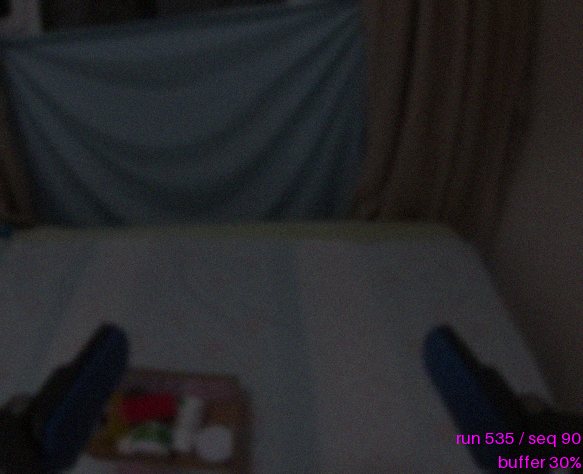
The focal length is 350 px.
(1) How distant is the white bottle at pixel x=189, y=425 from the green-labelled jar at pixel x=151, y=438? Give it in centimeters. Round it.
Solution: 7 cm
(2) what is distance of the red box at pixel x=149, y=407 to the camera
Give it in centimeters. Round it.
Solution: 51 cm
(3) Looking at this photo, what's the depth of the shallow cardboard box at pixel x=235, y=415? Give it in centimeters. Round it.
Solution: 49 cm
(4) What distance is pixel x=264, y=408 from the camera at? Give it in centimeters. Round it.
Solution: 58 cm
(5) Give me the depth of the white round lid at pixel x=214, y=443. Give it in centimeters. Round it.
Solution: 49 cm
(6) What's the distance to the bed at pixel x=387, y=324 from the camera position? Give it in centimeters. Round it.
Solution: 73 cm
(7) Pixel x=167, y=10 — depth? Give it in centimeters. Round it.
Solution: 84 cm
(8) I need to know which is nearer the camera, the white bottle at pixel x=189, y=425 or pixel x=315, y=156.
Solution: The white bottle at pixel x=189, y=425
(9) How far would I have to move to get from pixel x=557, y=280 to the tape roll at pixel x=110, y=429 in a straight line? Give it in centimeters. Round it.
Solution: 110 cm
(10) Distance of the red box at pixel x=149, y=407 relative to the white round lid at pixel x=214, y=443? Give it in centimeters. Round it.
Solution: 13 cm
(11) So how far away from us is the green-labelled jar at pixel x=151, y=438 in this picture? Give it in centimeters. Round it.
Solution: 47 cm
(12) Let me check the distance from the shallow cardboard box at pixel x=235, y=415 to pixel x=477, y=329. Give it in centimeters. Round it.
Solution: 56 cm
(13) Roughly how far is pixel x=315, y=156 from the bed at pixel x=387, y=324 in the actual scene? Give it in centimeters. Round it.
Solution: 63 cm
